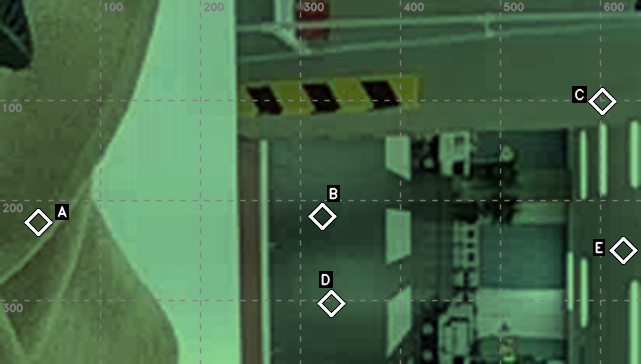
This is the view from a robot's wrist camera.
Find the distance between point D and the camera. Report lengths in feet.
14.4
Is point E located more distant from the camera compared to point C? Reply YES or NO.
YES
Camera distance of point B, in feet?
13.8
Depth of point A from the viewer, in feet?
0.8
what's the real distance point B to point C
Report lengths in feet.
7.5
